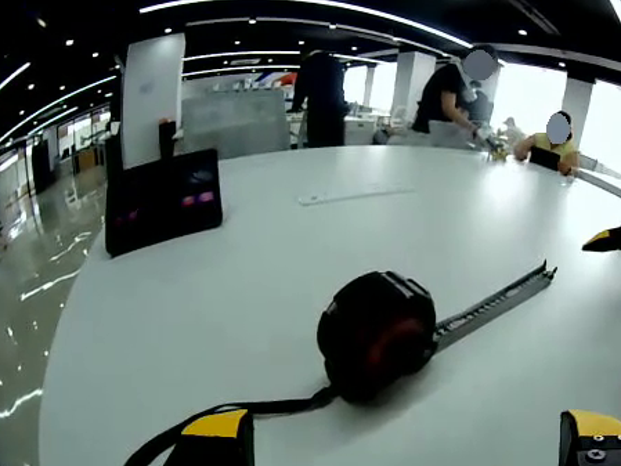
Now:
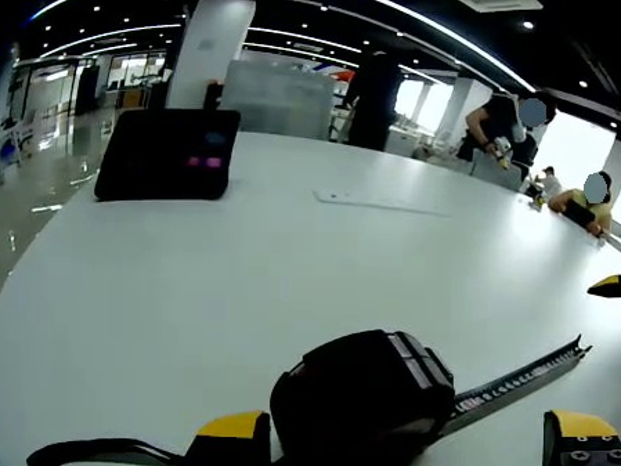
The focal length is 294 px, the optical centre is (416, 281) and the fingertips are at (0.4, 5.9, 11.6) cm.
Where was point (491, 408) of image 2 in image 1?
[475, 325]
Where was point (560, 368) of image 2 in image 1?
[531, 288]
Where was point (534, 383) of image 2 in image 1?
[508, 302]
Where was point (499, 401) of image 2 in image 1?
[480, 319]
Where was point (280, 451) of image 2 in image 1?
[326, 381]
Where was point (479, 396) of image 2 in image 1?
[464, 317]
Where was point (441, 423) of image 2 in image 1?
[431, 330]
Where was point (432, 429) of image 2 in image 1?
[424, 332]
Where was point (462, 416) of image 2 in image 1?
[452, 333]
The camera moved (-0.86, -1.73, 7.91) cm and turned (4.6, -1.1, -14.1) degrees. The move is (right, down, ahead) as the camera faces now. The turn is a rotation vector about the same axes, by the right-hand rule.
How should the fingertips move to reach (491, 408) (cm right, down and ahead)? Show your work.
Same point in image 1: (475, 325)
Lens distortion: too large to triangulate
Estimated depth ≈ 21.4 cm
Right of the camera ≈ 6.0 cm
Down from the camera ≈ 10.1 cm
From the fingertips = (right, down, depth) − fingertips = (6.0, 10.1, 21.4) − (0.4, 5.9, 11.6) = (5.6, 4.2, 9.8) cm
Is that point where the fingertips would close? no
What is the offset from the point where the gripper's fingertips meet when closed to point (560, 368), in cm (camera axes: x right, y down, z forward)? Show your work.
Same point in image 1: (531, 288)
Lens distortion: too large to triangulate
Estimated depth ≈ 28.6 cm
Right of the camera ≈ 15.8 cm
Down from the camera ≈ 9.5 cm
From the fingertips = (right, down, depth) − fingertips = (15.8, 9.5, 28.6) − (0.4, 5.9, 11.6) = (15.4, 3.6, 17.0) cm
Is that point where the fingertips would close? no
